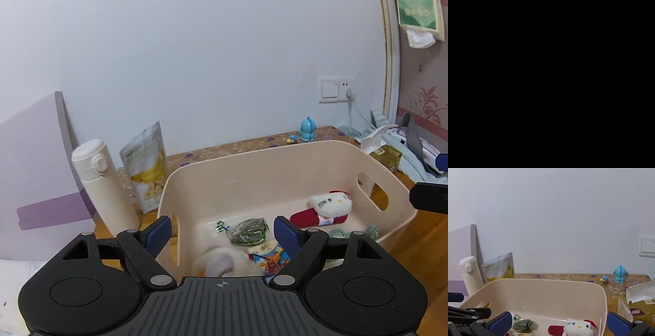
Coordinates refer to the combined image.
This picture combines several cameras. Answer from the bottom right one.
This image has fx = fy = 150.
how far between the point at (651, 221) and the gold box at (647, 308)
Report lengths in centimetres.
42.0 cm
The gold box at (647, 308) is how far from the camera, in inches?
10.7 in
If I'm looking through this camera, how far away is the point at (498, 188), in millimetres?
647 mm
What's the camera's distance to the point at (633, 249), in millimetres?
575 mm
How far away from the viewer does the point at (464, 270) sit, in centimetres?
42.2 cm
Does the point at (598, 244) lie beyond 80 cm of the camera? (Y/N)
N
